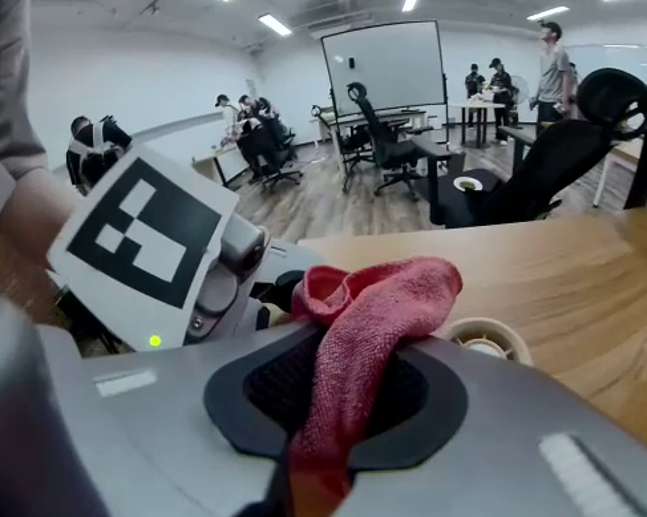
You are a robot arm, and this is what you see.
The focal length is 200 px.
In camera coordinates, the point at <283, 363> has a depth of 0.08 m.
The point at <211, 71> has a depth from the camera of 2.80 m.
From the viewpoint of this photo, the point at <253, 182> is 3.54 m away.
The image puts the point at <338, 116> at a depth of 1.90 m.
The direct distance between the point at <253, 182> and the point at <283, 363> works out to 3.99 m.
